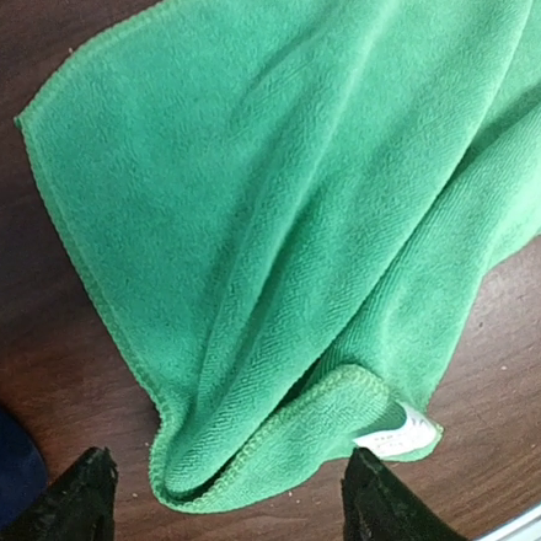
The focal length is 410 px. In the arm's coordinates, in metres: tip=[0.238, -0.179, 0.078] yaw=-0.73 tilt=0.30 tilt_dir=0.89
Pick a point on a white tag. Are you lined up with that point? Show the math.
White tag: at (416, 435)
Going straight down, the gripper lands at: (229, 391)
Error right in the picture ~ 0.070 m
Error up in the picture ~ -0.018 m
Picture right, in the arm's axes = (cos(yaw), sin(yaw)) = (cos(-0.73), sin(-0.73)) = (0.745, -0.667)
Picture up, in the arm's axes = (-sin(yaw), cos(yaw)) = (0.667, 0.745)
Move = error right * picture right + error up * picture up = 0.070 * (0.745, -0.667) + (-0.018) * (0.667, 0.745) = (0.040, -0.060) m
Target = tip + move = (0.238, -0.179) + (0.040, -0.060) = (0.278, -0.239) m
Distance to move = sqrt(0.040**2 + (-0.060)**2) = 0.072 m
Lined up (within 0.02 m)? 0.072 >= 0.02, so no
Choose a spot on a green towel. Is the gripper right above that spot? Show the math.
Green towel: at (290, 165)
Going straight down, the gripper lands at: (229, 391)
Error right in the picture ~ 0.021 m
Error up in the picture ~ 0.079 m
Picture right, in the arm's axes = (cos(yaw), sin(yaw)) = (cos(-0.73), sin(-0.73)) = (0.745, -0.667)
Picture up, in the arm's axes = (-sin(yaw), cos(yaw)) = (0.667, 0.745)
Move = error right * picture right + error up * picture up = 0.021 * (0.745, -0.667) + 0.079 * (0.667, 0.745) = (0.068, 0.045) m
Target = tip + move = (0.238, -0.179) + (0.068, 0.045) = (0.306, -0.134) m
Distance to move = sqrt(0.068**2 + 0.045**2) = 0.082 m
Lined up (within 0.02 m)? 0.082 >= 0.02, so no
